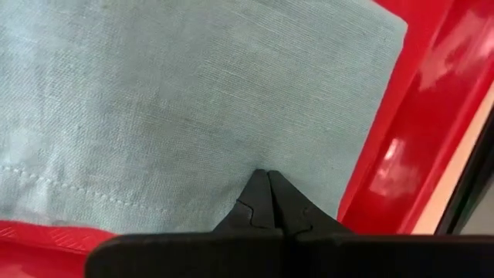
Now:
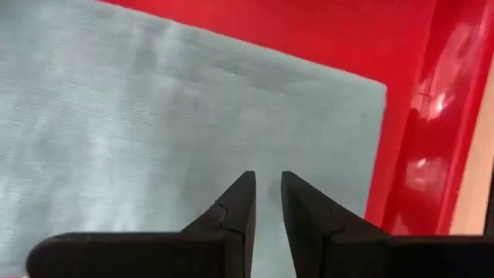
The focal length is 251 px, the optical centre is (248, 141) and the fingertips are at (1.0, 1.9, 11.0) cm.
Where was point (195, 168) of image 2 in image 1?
[165, 95]
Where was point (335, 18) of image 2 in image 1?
out of view
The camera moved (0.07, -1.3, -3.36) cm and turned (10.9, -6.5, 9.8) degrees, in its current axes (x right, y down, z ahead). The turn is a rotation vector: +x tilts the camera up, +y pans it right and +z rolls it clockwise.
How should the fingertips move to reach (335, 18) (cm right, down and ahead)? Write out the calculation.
Same point in image 1: out of view, so can't triangulate
Depth: about 13.2 cm
Right of the camera = (x - centre x) * depth / focal length = (335 - 248) * 13.2 / 251 = 4.6 cm
Down from the camera = (y - centre y) * depth / focal length = (18 - 141) * 13.2 / 251 = -6.5 cm
Offset = (right, down, depth) - fingertips = (4.6, -6.5, 13.2) - (1.0, 1.9, 11.0) = (3.6, -8.4, 2.2) cm
Would closing now pinch that exact spot? no
